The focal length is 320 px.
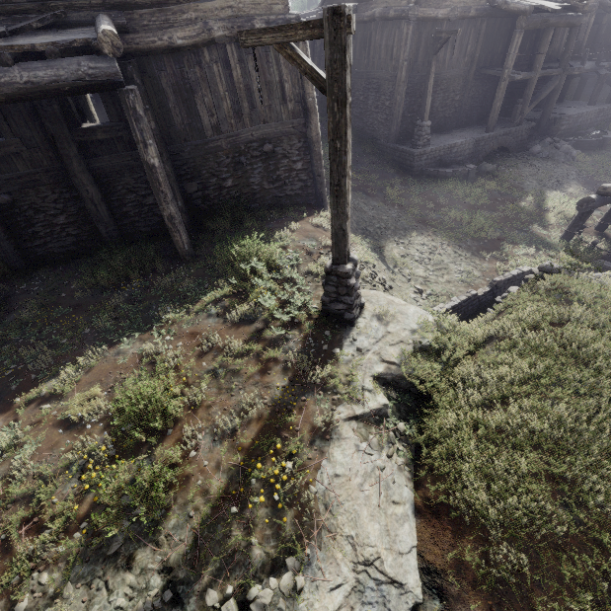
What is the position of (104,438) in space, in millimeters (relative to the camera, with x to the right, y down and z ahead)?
(-3095, 2049, 4857)

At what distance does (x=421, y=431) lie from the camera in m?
5.14

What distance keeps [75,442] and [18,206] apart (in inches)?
291

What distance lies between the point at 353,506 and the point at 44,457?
4509 millimetres

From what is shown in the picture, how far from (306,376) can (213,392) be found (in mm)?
1596

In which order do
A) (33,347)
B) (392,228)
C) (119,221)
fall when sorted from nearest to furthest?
(33,347)
(119,221)
(392,228)

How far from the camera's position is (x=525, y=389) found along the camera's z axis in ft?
15.5

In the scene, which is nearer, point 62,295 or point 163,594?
point 163,594

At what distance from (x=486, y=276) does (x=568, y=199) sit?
8.82m

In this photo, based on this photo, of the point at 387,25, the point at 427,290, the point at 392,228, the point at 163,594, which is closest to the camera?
the point at 163,594

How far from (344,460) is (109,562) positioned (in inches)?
119

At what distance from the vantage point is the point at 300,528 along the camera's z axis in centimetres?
367

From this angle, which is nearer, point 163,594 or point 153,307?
point 163,594

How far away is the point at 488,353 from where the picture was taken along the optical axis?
18.2 ft

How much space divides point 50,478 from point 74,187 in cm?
765

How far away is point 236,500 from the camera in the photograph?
13.3ft

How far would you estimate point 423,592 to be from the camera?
3.58 m

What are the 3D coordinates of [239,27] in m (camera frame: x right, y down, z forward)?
(-1.71, -7.21, 8.12)

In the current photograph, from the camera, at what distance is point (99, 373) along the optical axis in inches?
232

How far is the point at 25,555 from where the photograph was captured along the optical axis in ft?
12.2

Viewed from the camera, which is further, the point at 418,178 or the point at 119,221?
the point at 418,178

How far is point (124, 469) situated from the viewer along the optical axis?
4.29 metres

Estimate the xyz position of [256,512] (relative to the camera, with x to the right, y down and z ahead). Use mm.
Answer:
(-618, 2597, 3974)
